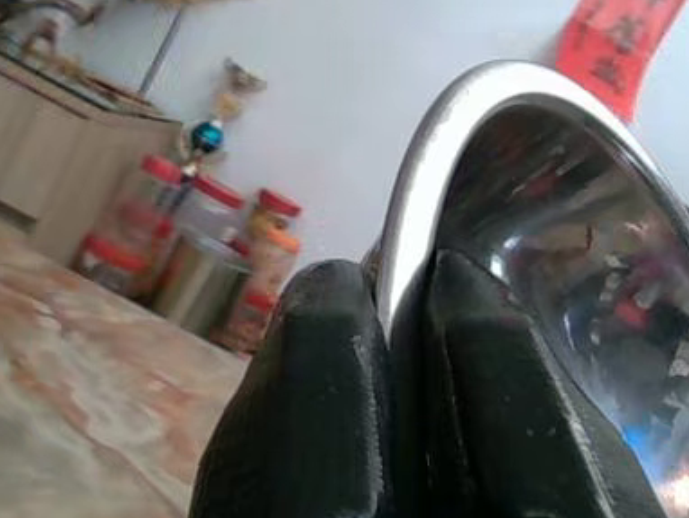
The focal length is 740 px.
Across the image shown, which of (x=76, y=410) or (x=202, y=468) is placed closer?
(x=202, y=468)

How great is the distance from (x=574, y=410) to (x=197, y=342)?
85.3 centimetres

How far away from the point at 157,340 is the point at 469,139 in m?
0.743

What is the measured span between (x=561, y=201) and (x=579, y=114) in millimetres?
24

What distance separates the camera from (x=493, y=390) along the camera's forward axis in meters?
0.067

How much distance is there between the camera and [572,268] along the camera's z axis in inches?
7.18

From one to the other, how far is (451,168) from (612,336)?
0.106 meters

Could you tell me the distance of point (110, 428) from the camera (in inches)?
22.23

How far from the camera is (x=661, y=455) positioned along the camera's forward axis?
0.626 ft

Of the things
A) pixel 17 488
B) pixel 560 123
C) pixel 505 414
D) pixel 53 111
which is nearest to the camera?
pixel 505 414

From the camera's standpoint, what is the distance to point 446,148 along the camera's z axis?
0.105 metres

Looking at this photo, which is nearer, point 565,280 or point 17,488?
point 565,280

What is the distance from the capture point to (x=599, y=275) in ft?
0.610

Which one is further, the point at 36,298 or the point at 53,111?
the point at 53,111

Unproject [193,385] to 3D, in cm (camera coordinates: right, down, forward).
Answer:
(-15.3, 12.9, 75.4)

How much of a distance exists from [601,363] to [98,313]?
68.6 centimetres

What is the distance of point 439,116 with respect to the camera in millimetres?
111

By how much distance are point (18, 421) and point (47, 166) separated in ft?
1.724

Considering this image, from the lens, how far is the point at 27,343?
0.620m

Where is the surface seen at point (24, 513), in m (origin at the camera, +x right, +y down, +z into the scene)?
(-0.179, 0.142, 0.411)

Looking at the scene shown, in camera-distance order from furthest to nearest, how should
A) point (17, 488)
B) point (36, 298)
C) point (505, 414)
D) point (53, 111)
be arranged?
point (53, 111) → point (36, 298) → point (17, 488) → point (505, 414)

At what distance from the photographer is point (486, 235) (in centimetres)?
16.6

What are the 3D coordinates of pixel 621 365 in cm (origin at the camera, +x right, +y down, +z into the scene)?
(7.1, 2.7, 19.0)
